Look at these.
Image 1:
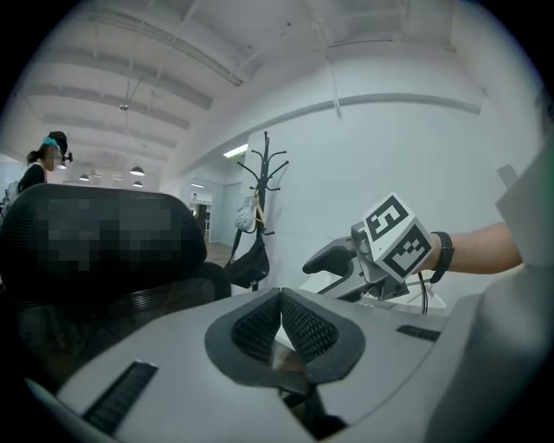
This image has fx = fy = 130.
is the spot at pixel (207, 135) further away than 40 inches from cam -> Yep.
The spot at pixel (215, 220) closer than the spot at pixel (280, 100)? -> Nope.
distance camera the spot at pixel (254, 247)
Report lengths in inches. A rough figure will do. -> About 31 inches from the camera.
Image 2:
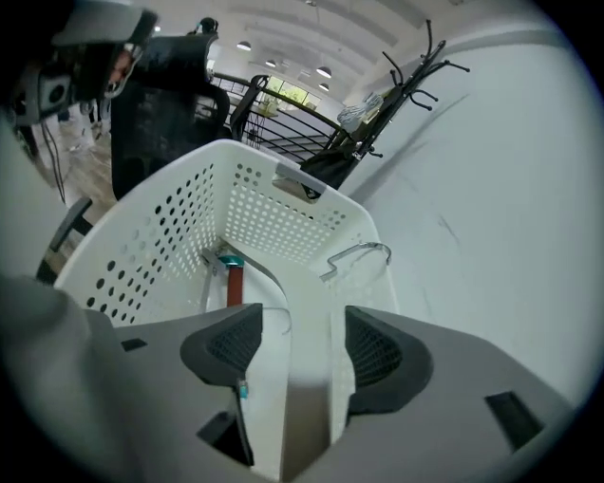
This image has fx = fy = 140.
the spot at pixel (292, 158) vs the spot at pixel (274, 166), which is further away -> The spot at pixel (292, 158) lies farther out.
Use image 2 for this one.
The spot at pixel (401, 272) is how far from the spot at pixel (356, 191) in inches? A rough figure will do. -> About 28 inches, straight-line.
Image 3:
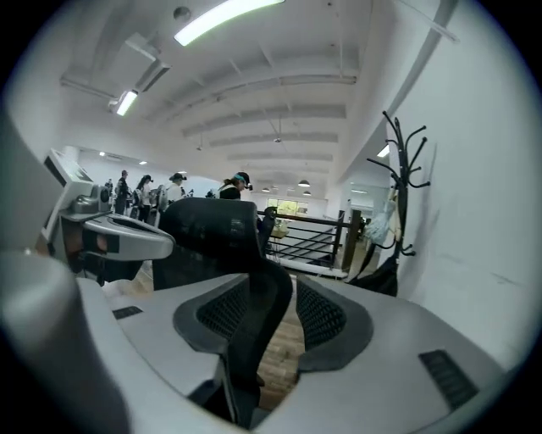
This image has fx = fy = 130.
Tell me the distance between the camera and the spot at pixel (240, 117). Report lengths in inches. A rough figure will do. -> The depth is 120 inches.
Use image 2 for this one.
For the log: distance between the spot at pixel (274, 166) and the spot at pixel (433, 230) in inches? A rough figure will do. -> My estimate is 20 inches.
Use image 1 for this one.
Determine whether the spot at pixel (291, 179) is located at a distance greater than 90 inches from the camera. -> Nope.
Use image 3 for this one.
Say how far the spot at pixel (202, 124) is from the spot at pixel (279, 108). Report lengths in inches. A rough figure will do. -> Roughly 97 inches in a straight line.
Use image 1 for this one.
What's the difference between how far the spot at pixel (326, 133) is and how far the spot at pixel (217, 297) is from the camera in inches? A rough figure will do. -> Around 23 inches, I think.
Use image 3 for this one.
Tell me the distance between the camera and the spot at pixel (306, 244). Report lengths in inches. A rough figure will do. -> Roughly 99 inches.
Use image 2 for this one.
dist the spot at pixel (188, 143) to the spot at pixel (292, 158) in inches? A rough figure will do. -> approx 94 inches
